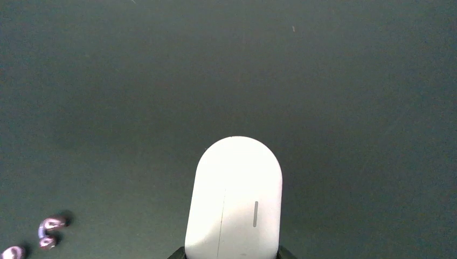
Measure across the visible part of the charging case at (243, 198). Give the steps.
Real size ≈ 3.8 cm
Edges: (192, 196), (281, 201)
Apparent size = √((281 - 192)² + (201 - 196)²) = 89 px
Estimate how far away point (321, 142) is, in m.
0.250
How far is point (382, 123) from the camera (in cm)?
25.6
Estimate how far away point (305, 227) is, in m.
0.216
